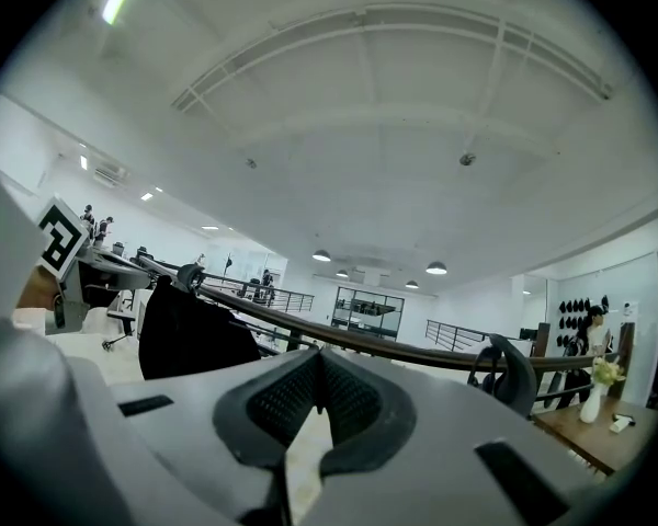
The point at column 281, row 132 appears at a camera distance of 7.3 feet.
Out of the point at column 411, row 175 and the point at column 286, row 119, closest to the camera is the point at column 286, row 119.
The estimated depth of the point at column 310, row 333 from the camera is 2.6 feet.
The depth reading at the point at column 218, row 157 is 7.6 feet.
